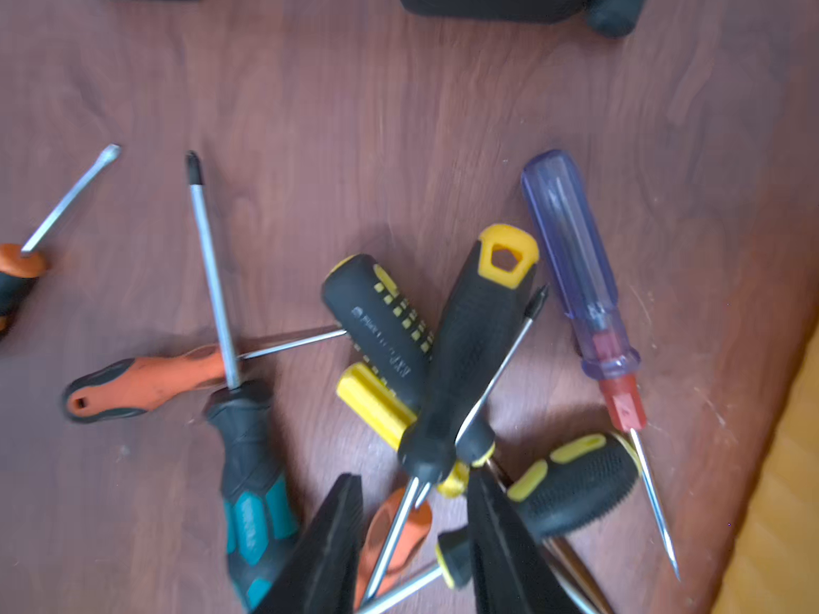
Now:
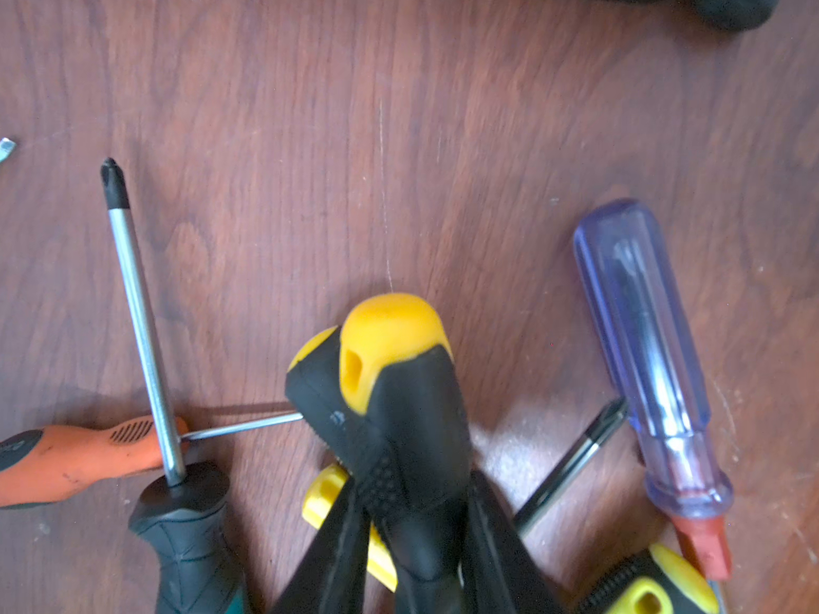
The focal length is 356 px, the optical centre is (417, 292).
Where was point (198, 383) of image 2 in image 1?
[249, 319]
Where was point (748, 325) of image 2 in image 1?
[652, 242]
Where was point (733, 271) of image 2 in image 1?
[636, 203]
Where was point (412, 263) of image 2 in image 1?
[406, 214]
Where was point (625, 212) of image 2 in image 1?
[549, 157]
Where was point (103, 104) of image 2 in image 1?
[184, 116]
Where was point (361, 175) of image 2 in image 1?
[367, 153]
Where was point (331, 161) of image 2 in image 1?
[345, 145]
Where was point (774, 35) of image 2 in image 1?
[644, 38]
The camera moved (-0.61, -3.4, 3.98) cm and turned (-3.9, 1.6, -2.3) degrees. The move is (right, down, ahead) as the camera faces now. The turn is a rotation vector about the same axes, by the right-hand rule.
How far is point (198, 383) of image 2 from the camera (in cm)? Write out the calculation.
In image 1: (249, 319)
Lens distortion: small
With the camera's turn undone = (249, 319) rotated by (3.9, -1.6, 2.3) degrees = (237, 288)
Shift in y = 288 - 383 = -95 px
Pixels from centre = 288 - 292 = -4 px
Depth = (focal length * move down - pixels from centre * move ahead) / shift = (356 * (-3.4) - (-4) * 3.98) / (-95) = (-1210.4 - (-15.92)) / (-95) = -1194.48 / (-95) = 12.6 cm
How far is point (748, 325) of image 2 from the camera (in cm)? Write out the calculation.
In image 1: (652, 242)
Lens distortion: small
With the camera's turn undone = (652, 242) rotated by (3.9, -1.6, 2.3) degrees = (643, 227)
Shift in x = 643 - 748 = -105 px
Pixels from centre = 643 - 417 = 226 px
Depth = (focal length * move right - pixels from centre * move ahead) / shift = (356 * (-0.61) - 226 * 3.98) / (-105) = (-217.16 - 899.48) / (-105) = -1116.64 / (-105) = 10.6 cm
